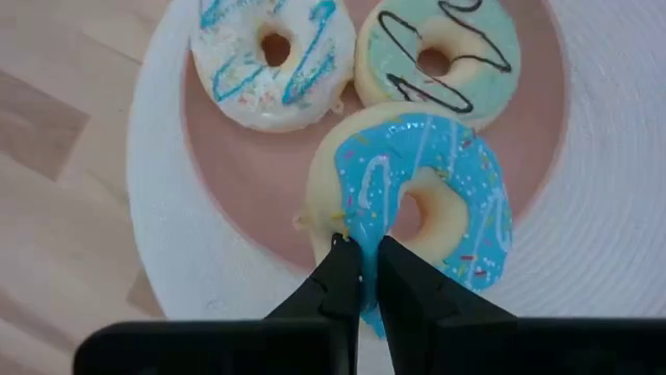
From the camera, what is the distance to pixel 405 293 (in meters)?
0.073

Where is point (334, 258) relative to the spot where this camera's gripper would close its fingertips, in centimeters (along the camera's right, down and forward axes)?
(-1.0, 0.0, -2.3)

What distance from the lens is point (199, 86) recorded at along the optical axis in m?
0.180

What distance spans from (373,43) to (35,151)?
22.0 cm

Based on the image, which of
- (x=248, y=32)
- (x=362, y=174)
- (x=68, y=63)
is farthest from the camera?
(x=68, y=63)

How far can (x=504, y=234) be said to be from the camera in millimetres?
124

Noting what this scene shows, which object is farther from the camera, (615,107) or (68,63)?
(68,63)

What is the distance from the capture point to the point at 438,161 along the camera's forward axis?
0.391 ft

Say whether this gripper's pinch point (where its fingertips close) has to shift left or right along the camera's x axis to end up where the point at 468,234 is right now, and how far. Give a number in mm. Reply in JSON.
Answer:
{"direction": "right", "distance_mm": 38}

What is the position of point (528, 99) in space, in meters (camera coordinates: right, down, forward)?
(0.106, -0.048, 0.183)

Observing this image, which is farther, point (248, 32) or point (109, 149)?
point (109, 149)

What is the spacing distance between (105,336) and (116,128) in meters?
0.215

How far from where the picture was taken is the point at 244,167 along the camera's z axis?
0.180 meters

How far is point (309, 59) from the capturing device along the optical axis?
0.531ft

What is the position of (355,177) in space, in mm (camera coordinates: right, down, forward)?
(7, -3, 110)

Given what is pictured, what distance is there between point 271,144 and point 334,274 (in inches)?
4.99

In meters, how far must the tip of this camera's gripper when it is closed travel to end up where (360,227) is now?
0.008

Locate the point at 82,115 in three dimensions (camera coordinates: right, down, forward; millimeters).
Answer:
(-159, -46, 212)

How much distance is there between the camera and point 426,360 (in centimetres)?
6.3

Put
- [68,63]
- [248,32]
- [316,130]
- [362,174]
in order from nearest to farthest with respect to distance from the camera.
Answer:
[362,174]
[248,32]
[316,130]
[68,63]

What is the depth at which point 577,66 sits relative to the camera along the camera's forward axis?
19.6 cm

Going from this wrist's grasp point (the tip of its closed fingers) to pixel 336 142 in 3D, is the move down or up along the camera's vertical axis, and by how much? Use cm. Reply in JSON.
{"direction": "up", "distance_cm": 3.4}

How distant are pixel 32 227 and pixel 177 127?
113 mm

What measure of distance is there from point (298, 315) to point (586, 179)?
0.672ft

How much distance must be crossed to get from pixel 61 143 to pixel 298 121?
0.524ft

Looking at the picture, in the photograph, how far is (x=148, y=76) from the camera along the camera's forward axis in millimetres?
208

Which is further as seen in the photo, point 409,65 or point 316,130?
point 316,130
